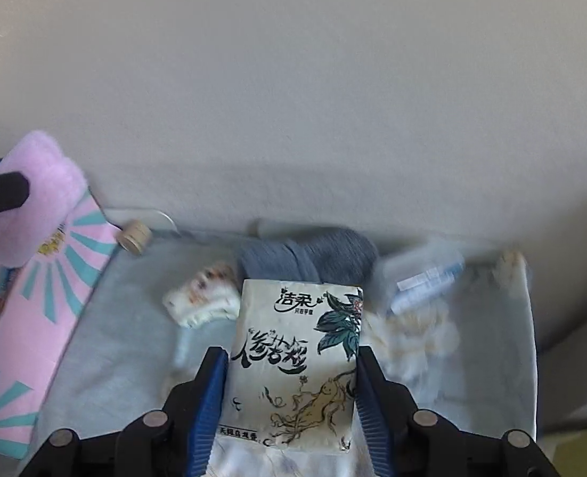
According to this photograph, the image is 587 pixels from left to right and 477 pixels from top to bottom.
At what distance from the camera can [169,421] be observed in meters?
0.069

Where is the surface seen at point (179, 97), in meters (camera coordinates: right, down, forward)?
(-0.095, -0.121, 0.247)

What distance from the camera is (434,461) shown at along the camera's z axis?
2.20 inches

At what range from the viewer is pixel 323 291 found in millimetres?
117

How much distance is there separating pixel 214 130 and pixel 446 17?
208 mm

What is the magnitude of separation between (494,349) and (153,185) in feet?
1.266

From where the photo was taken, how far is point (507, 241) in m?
0.294

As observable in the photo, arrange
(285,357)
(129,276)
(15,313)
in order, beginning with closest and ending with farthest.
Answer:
1. (285,357)
2. (15,313)
3. (129,276)

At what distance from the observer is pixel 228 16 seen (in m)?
0.193

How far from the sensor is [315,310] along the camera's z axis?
11.4 cm

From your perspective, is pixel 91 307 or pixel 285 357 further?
pixel 91 307

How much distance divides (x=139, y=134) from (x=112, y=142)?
0.126 ft

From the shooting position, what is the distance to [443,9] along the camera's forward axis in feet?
0.530

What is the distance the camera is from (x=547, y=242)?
0.911ft

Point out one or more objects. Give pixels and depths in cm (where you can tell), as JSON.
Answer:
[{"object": "box", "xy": [14, 314], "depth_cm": 22.1}, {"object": "pink sock", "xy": [41, 186]}, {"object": "clear plastic case", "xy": [425, 276]}, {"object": "small wooden spool", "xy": [134, 236], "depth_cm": 34.3}, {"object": "grey fluffy sock", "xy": [308, 250], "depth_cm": 27.9}, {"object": "white tissue pack", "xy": [297, 356], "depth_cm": 10.5}]

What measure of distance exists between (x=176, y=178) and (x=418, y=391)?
0.306m

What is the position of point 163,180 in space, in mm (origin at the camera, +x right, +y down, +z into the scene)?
(-133, -62, 317)

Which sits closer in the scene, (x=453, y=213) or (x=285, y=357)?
(x=285, y=357)
